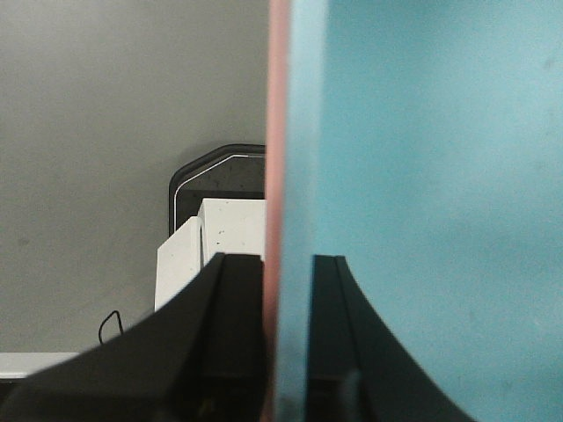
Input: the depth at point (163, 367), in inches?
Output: 2.6 in
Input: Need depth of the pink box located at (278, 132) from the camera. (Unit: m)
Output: 0.084 m
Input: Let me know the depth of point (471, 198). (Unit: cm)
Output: 17.2 cm
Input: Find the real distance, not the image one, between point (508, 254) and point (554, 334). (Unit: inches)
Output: 1.9 in
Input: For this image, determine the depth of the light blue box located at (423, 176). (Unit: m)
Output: 0.168 m
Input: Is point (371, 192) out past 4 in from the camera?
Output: yes
